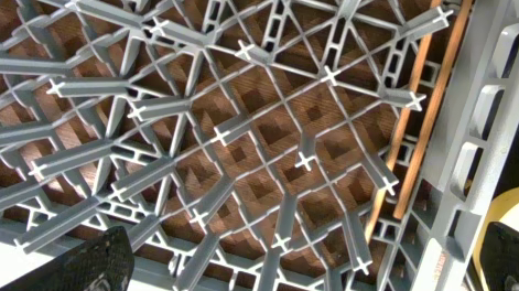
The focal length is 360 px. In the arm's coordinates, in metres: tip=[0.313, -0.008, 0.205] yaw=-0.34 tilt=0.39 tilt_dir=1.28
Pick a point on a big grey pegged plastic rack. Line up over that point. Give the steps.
Big grey pegged plastic rack: pixel (18, 151)
Where the gripper would land: (311, 156)
Error right in the picture ≈ -0.260 m
Error up in the picture ≈ -0.012 m
Picture right, in the arm's axes = (cos(yaw), sin(yaw)) = (cos(-0.34), sin(-0.34)) = (0.943, -0.333)
Picture up, in the arm's axes = (-sin(yaw), cos(yaw)) = (0.333, 0.943)
Move = error right × picture right + error up × picture up = -0.260 × (0.943, -0.333) + (-0.012) × (0.333, 0.943) = (-0.249, 0.075) m
Target = tip + move = (0.313, -0.008) + (-0.249, 0.075) = (0.064, 0.067) m
Distance to move = √((-0.249)² + 0.075²) = 0.260 m
Lined up before moving (within 0.02 m)? 0.260 ≥ 0.02, so no
